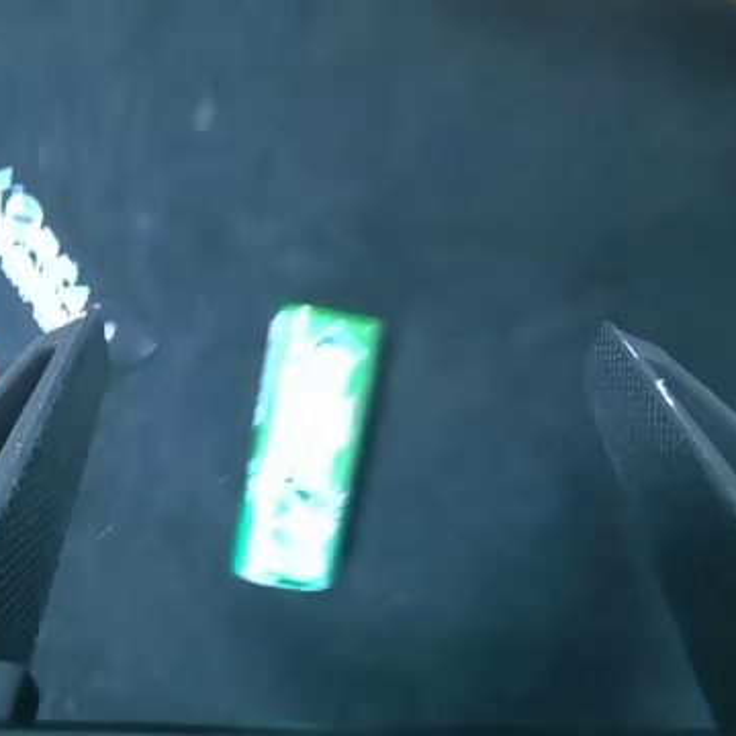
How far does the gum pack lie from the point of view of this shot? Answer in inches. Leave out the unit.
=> 8
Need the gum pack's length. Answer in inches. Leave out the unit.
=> 3
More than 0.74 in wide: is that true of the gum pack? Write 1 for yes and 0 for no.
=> 1
